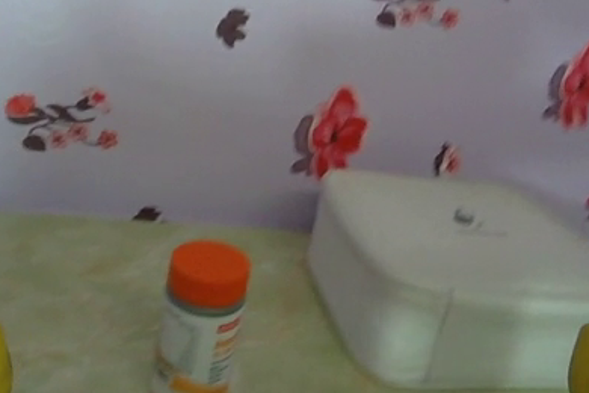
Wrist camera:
gripper stays still: does the white box seen at (455, 284) need to go right to line up with it?
no
Is the bottle at a distance of more than 50 centimetres from the gripper's fingertips, in a straight line?
no
